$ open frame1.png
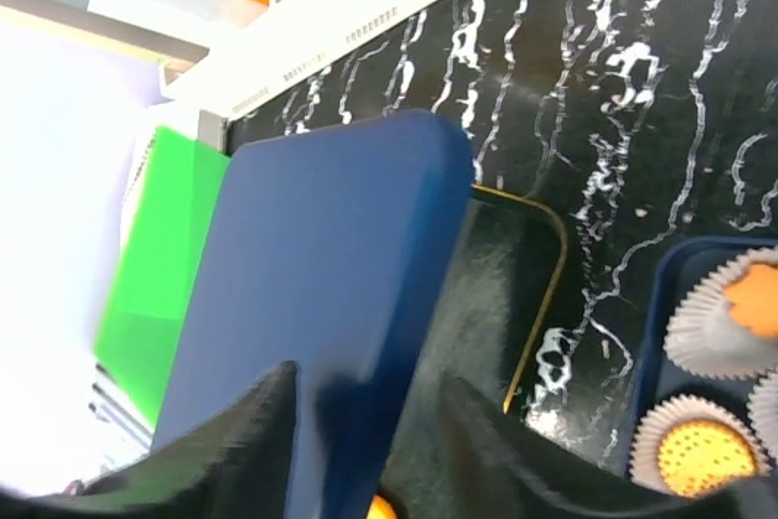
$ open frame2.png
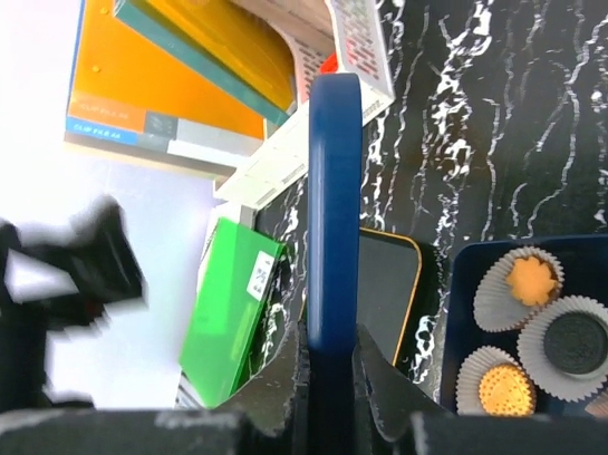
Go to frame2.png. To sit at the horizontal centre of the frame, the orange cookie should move left.
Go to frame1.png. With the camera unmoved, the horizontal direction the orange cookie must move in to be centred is left.
